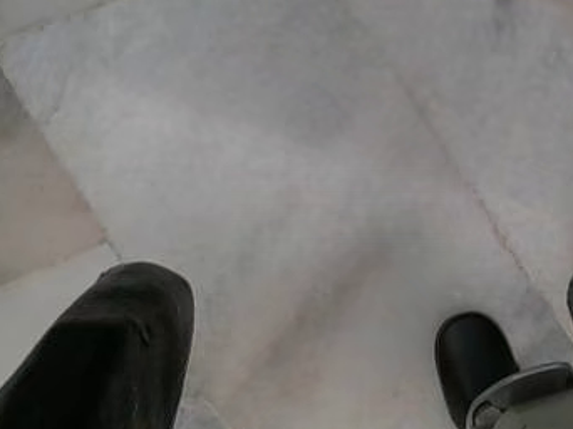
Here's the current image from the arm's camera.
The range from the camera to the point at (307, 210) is 65.0 centimeters.
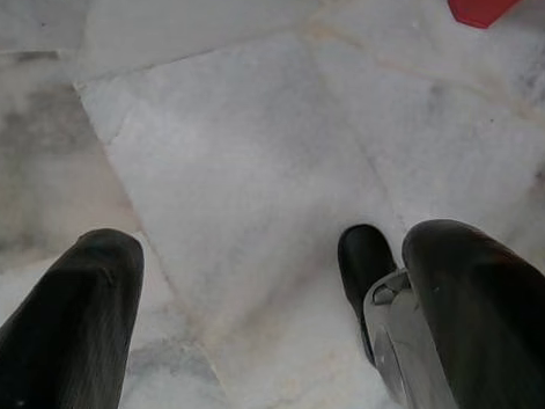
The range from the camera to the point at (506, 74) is 63.0 centimeters.
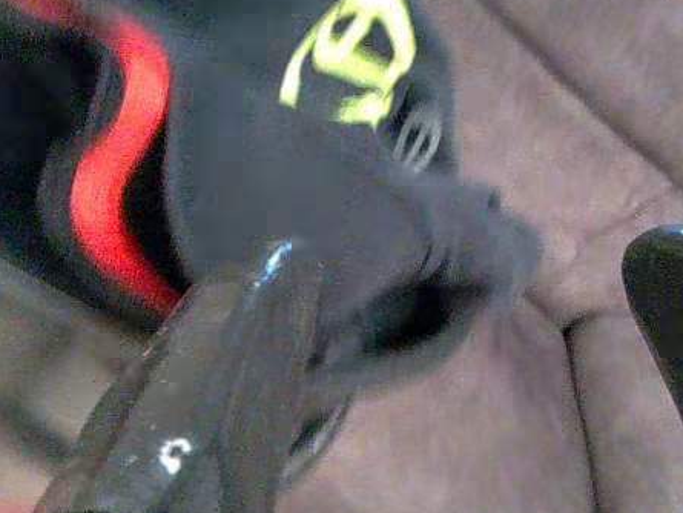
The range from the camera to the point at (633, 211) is 99.8 centimeters.
